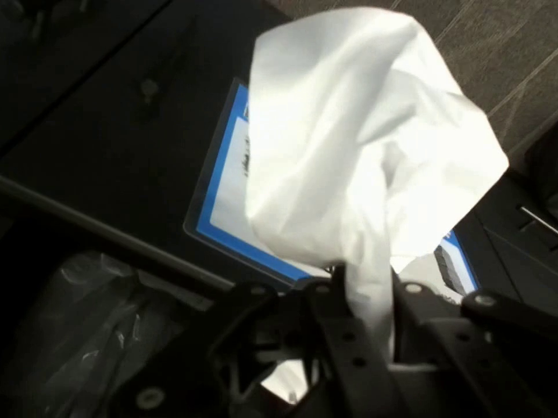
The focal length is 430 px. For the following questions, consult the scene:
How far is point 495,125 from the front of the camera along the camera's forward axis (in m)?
0.89

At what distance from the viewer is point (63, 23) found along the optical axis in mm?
295

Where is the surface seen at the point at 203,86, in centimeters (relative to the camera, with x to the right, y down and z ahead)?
(-6.2, -10.2, 35.3)

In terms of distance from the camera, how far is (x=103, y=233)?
0.675 feet

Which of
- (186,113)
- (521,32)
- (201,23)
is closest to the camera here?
(186,113)

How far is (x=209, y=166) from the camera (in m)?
0.28

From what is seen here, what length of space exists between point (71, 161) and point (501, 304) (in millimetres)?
201

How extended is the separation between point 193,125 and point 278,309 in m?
0.22

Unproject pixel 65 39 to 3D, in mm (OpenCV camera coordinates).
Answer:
(-141, -112, 284)

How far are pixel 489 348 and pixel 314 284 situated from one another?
49 mm

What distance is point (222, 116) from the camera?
337mm

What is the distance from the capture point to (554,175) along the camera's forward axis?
2.578 feet

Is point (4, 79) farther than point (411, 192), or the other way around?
point (4, 79)

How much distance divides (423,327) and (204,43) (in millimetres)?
378

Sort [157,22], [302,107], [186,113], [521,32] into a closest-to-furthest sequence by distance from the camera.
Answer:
[302,107] < [186,113] < [157,22] < [521,32]

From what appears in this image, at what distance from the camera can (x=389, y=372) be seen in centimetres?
8.6

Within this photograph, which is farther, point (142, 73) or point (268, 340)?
point (142, 73)

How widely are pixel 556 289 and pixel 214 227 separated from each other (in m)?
0.48

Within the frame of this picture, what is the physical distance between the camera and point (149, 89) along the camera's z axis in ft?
0.99

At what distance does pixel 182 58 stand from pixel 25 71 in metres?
0.15

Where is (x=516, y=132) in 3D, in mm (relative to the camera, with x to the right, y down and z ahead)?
(502, -162, 902)

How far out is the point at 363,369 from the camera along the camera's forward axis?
8.6 cm

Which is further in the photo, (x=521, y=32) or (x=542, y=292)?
(x=521, y=32)
